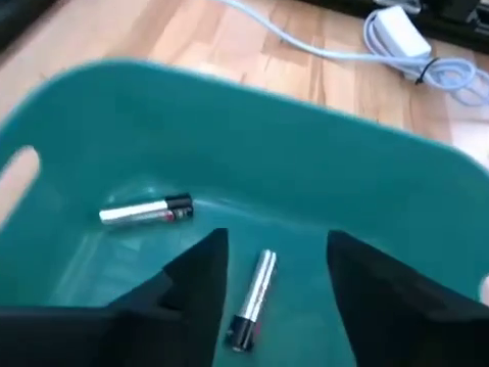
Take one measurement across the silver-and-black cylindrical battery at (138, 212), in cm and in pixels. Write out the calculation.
Actual size ≈ 4.7 cm
Opposite edges: (100, 218), (192, 205)
Size in pixels = √((192 − 100)² + (218 − 205)²) = 93 px
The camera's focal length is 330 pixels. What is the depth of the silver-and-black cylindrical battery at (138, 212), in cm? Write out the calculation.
Distance = focal length × actual size ÷ size in pixels = 330 × 4.7 ÷ 93 = 16.7 cm
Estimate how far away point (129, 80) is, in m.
0.15
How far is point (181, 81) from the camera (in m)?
0.15
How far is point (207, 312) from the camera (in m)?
0.08
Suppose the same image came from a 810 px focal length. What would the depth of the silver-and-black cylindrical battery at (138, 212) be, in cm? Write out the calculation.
Distance = focal length × actual size ÷ size in pixels = 810 × 4.7 ÷ 93 = 40.9 cm
